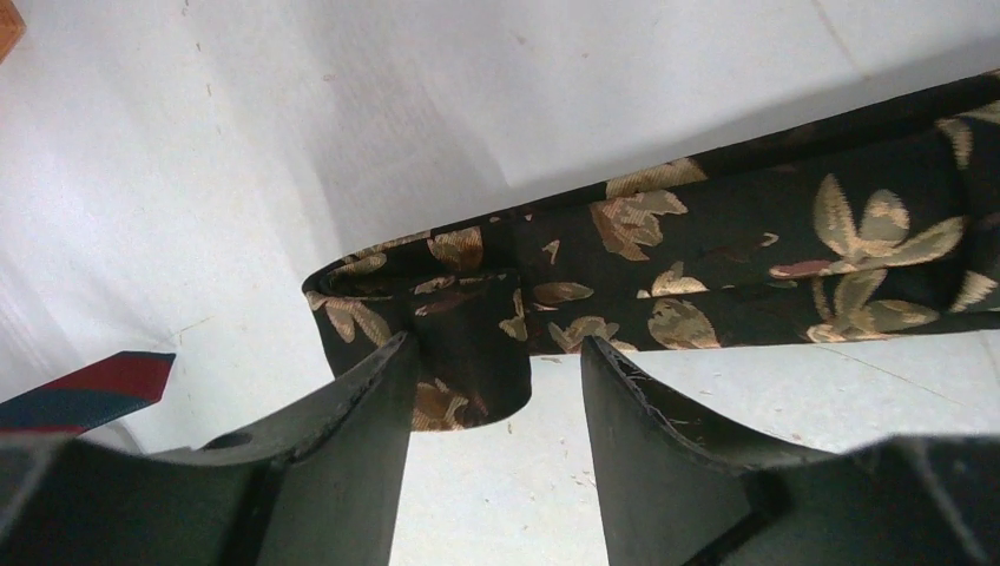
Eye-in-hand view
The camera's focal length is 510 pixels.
Query: How far are the pincers' tips from the fabric at 116,386? Answer in a sentence.
Result: The fabric at 116,386 sits 7.8 inches from the gripper's fingertips.
